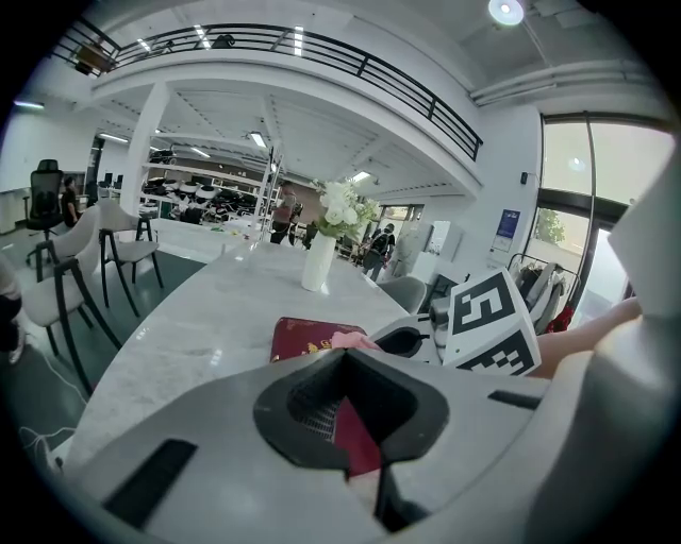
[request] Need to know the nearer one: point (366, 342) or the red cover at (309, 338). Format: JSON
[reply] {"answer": "point (366, 342)"}
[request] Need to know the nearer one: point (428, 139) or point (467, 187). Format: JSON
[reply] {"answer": "point (428, 139)"}
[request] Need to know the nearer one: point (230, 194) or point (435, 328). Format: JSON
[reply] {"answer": "point (435, 328)"}
